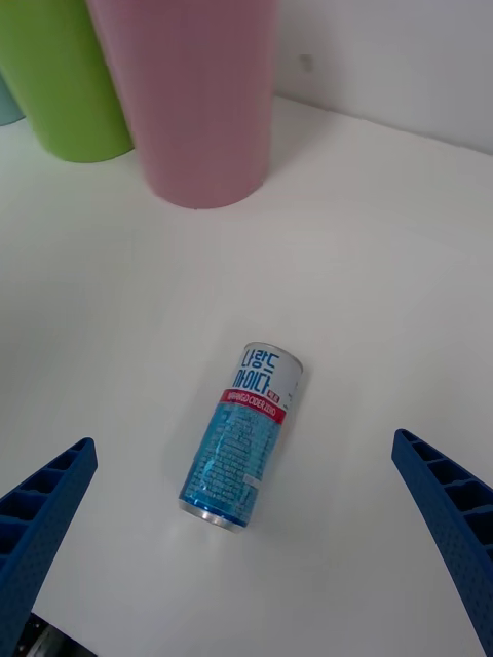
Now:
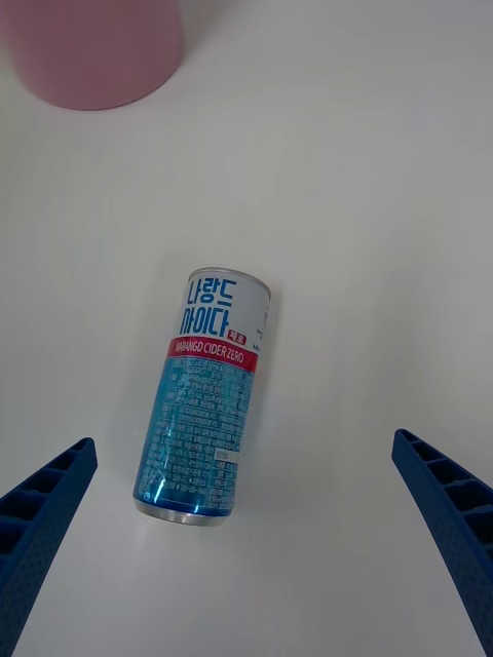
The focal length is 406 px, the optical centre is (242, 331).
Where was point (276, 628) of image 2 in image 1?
[265, 629]
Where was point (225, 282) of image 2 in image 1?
[271, 355]
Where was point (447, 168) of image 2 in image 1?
[458, 293]
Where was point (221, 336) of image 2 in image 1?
[262, 393]
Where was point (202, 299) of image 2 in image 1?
[253, 364]
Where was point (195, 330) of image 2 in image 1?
[244, 386]
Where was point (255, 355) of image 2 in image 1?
[284, 412]
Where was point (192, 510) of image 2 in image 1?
[221, 515]
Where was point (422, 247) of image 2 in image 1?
[428, 352]
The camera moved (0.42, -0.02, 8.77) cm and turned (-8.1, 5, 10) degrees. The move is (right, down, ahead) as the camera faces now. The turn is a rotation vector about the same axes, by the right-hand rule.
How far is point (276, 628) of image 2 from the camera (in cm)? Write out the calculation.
Match in image 1: (265, 629)
Lens distortion: too large to triangulate
Depth: about 21.8 cm
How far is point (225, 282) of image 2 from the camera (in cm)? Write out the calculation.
Match in image 1: (271, 355)
Lens distortion: small
Without the rotation = (271, 355) rotated by (8.1, -5, -10) degrees = (234, 295)
Parallax in y = 295 - 282 = 13 px
Pixels from centre = 295 - 331 = -36 px
Depth = (focal length * move down - pixels from centre * move ahead) / parallax = (406 * (-0.02) - (-36) * 8.77) / 13 = (-8.12 - (-315.72)) / 13 = 307.6 / 13 = 23.7 cm
